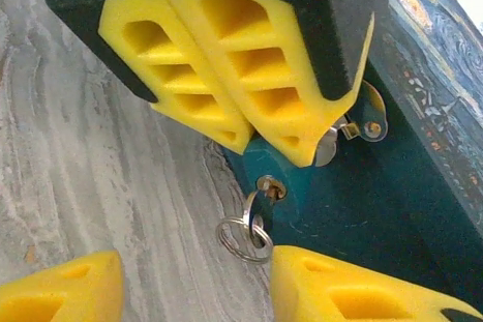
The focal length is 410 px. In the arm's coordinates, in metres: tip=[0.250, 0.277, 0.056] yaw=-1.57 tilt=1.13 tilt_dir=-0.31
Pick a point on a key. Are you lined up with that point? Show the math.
Key: pixel (271, 191)
Spot straight below the gripper: (123, 298)
Offset right in the image ~ 0.024 m
Offset up in the image ~ 0.024 m
Image right, in the arm's axes = (cos(yaw), sin(yaw)) = (cos(-1.57), sin(-1.57)) = (0.001, -1.000)
Image up, in the arm's axes = (-sin(yaw), cos(yaw)) = (1.000, 0.001)
Move = offset right * image right + offset up * image up = 0.024 * (0.001, -1.000) + 0.024 * (1.000, 0.001) = (0.024, -0.024) m
Goal = tip + move = (0.250, 0.277) + (0.024, -0.024) = (0.274, 0.253) m
Length of the move = sqrt(0.024**2 + (-0.024)**2) = 0.034 m
Lined up (within 0.02 m)? 0.034 >= 0.02, so no
